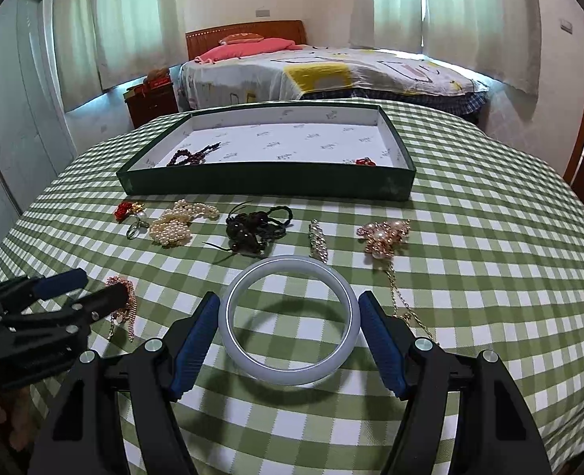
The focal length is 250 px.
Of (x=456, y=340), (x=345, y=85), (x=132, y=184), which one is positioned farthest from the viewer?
(x=345, y=85)

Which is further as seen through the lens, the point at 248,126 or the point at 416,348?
the point at 248,126

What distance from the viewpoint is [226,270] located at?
17.3 centimetres

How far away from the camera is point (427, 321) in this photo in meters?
0.13

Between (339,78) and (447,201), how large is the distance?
586 millimetres

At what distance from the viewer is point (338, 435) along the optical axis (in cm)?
9.1

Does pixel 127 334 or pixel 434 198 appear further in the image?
pixel 434 198

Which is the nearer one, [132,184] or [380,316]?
[380,316]

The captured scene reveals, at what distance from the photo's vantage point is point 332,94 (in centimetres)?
63.4

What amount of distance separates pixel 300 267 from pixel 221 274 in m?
0.07

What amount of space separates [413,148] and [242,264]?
0.914 ft

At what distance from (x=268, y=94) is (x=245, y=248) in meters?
0.64

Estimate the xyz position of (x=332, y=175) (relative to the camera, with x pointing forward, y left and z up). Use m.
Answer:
(0.206, -0.035, 0.053)

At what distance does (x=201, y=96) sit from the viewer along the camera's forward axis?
52.88 inches

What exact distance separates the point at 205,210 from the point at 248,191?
0.05 meters

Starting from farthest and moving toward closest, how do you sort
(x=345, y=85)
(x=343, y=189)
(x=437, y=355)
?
(x=345, y=85)
(x=343, y=189)
(x=437, y=355)

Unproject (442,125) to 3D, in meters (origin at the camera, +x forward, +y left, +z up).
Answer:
(0.362, -0.281, 0.206)

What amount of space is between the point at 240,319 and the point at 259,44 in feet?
7.80

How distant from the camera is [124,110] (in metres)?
1.79

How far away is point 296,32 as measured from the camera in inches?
83.63

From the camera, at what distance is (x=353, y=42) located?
1660 mm

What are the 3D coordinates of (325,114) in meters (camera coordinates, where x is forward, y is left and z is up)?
(0.355, -0.053, 0.195)

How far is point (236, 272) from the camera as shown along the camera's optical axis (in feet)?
0.56
